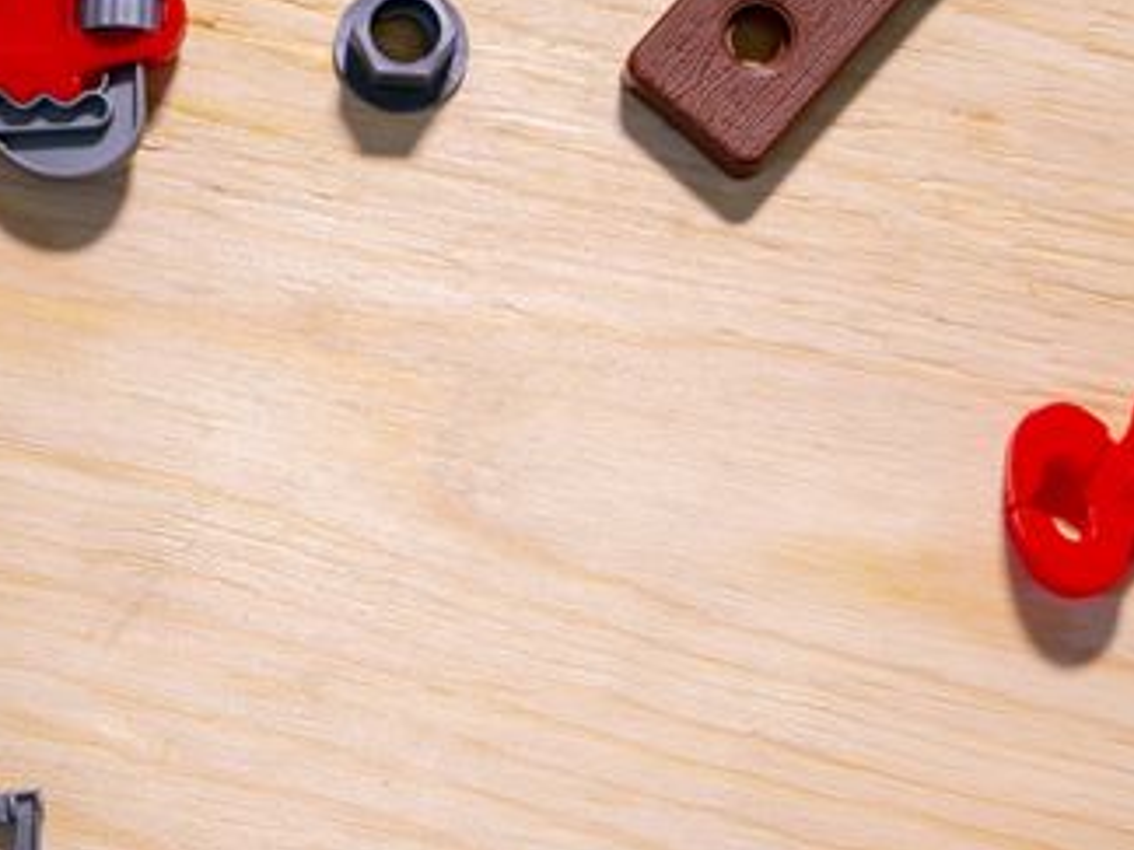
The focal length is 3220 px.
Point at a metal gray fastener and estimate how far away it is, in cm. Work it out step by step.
Position in the image: (400, 47)
Edges: (337, 33), (467, 61)
Apparent span = sqrt((467 - 337)^2 + (61 - 33)^2) = 133 px
True span: about 2.4 cm
Distance from the camera = focal length * true span / apparent span = 3220 * 2.4 / 133 = 58.1 cm
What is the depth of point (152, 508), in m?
0.575
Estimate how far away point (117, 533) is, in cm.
57.4
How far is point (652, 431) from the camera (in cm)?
58.1
